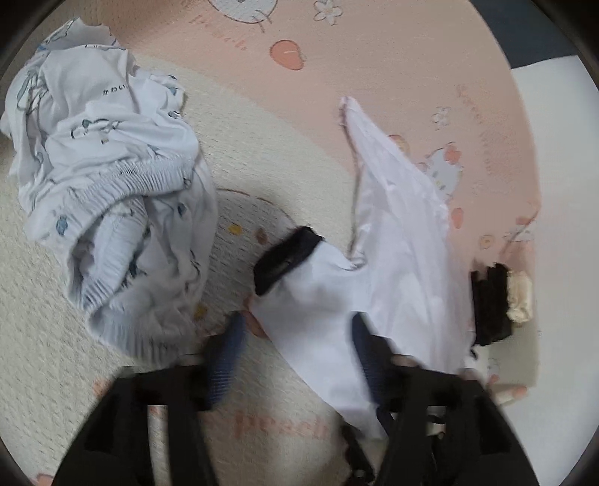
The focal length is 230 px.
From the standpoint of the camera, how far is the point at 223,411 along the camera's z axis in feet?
0.398

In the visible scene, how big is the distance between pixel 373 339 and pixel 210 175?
0.154 m

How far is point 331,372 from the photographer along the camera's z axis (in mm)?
169

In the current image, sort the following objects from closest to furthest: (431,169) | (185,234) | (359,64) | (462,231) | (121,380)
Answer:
(121,380) < (185,234) < (359,64) < (431,169) < (462,231)

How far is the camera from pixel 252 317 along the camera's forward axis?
0.511ft

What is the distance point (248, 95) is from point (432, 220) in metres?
0.414

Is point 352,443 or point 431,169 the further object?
point 431,169

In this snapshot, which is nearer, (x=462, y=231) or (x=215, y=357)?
(x=215, y=357)

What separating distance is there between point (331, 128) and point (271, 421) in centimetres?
35.7

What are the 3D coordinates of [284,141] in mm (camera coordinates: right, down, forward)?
(-13, -124, 233)

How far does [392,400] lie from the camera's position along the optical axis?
69 mm

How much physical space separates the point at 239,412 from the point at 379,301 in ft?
0.536

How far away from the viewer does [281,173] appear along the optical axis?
0.215 metres

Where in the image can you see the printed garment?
(109, 187)

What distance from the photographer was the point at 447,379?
0.062 meters

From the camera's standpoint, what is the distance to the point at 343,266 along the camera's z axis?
0.634 feet

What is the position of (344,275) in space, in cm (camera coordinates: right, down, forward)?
(4.1, 1.8, 19.5)

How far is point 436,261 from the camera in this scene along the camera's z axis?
0.372 meters
